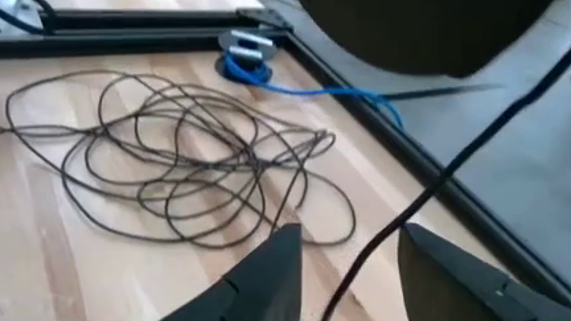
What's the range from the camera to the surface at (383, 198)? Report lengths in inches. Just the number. 15.0
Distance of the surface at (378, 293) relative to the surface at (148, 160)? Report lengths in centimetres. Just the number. 21.2
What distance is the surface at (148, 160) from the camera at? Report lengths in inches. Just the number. 14.1
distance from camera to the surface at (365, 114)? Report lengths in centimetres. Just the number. 46.7
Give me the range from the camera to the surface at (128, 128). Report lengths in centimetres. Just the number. 38.8
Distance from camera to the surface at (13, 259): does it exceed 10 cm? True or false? true
